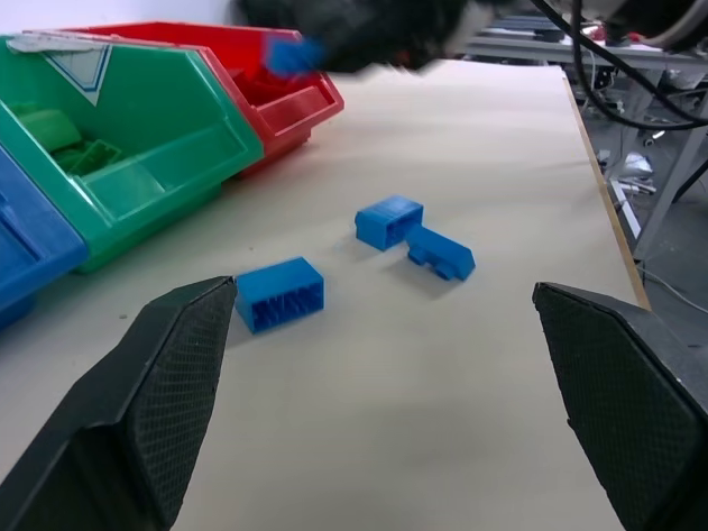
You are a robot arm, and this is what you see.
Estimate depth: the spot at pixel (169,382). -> 6.6 centimetres.
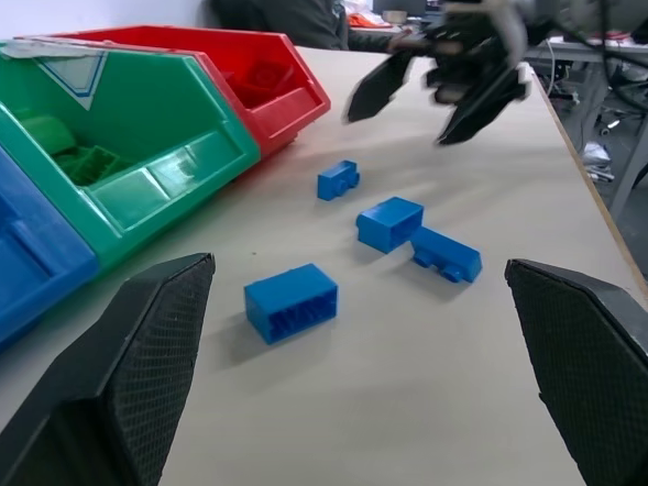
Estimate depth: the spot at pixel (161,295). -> 7.3 centimetres.
